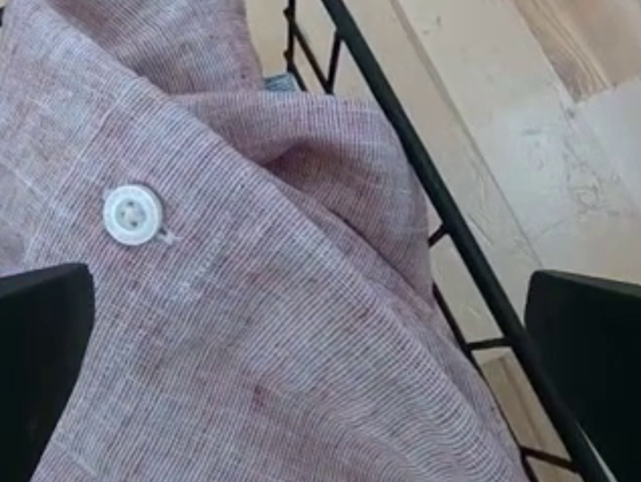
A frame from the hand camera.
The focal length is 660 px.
**To land on the pale pink cloth seen at (280, 420), should the glossy white button move up or down on screen?**
down

**Going by the image alone, is the pale pink cloth seen at (280, 420) on the right or the left of the glossy white button?**
right

**Is the glossy white button narrow enough for a 3 cm grip?**
yes

